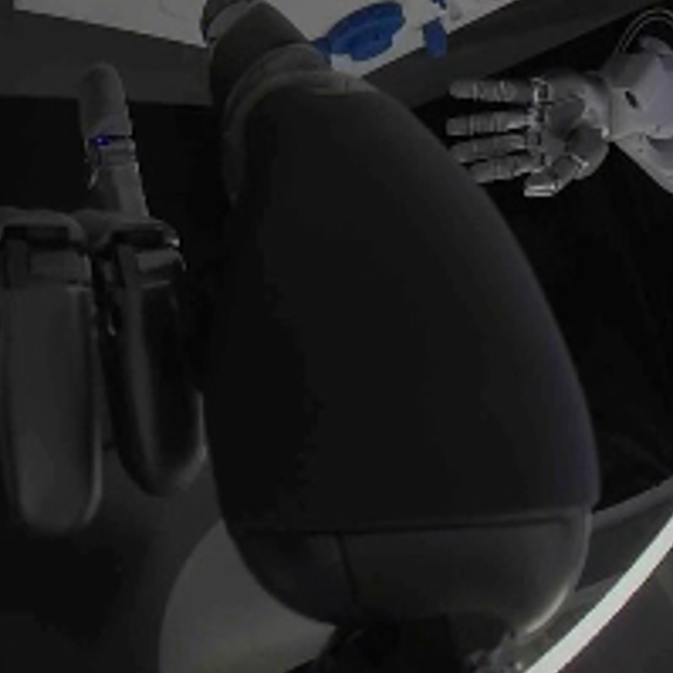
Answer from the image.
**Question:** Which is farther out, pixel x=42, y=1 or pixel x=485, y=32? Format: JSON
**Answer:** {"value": "pixel x=485, y=32"}

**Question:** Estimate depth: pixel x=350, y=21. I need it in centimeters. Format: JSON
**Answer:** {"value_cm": 29.0}

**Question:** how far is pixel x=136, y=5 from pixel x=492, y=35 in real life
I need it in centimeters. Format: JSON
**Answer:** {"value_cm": 47.0}

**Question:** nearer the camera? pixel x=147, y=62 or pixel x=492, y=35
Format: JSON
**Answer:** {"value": "pixel x=147, y=62"}

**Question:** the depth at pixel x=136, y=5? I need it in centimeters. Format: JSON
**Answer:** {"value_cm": 18.1}

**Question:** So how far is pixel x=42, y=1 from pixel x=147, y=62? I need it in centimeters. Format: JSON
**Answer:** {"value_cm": 11.4}

